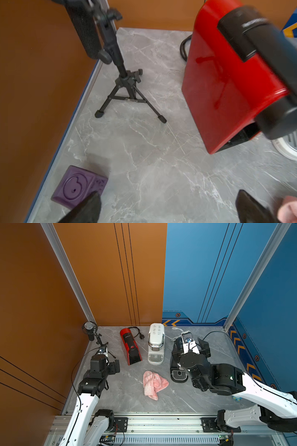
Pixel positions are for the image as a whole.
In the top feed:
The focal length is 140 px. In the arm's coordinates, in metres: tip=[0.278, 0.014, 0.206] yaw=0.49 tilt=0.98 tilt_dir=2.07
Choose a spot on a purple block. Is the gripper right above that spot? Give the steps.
Purple block: at (80, 185)
Going straight down, the gripper lands at: (170, 201)
Error right in the image ≈ -0.147 m
Error up in the image ≈ 0.020 m
Image right, in the arm's axes = (cos(yaw), sin(yaw)) = (cos(0.49), sin(0.49)) = (0.882, 0.471)
Image up, in the arm's axes = (-sin(yaw), cos(yaw)) = (-0.471, 0.882)
Move = error right × image right + error up × image up = -0.147 × (0.882, 0.471) + 0.020 × (-0.471, 0.882) = (-0.139, -0.052) m
Target = tip + move = (0.278, 0.014) + (-0.139, -0.052) = (0.139, -0.038) m
Distance to move = √((-0.139)² + (-0.052)²) = 0.148 m
Lined up (within 0.02 m)? 0.148 ≥ 0.02, so no
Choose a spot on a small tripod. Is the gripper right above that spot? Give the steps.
Small tripod: at (123, 83)
Going straight down, the gripper lands at: (170, 201)
Error right in the image ≈ -0.096 m
Error up in the image ≈ 0.198 m
Image right, in the arm's axes = (cos(yaw), sin(yaw)) = (cos(0.49), sin(0.49)) = (0.882, 0.471)
Image up, in the arm's axes = (-sin(yaw), cos(yaw)) = (-0.471, 0.882)
Move = error right × image right + error up × image up = -0.096 × (0.882, 0.471) + 0.198 × (-0.471, 0.882) = (-0.178, 0.129) m
Target = tip + move = (0.278, 0.014) + (-0.178, 0.129) = (0.100, 0.143) m
Distance to move = √((-0.178)² + 0.129²) = 0.220 m
Lined up (within 0.02 m)? 0.220 ≥ 0.02, so no
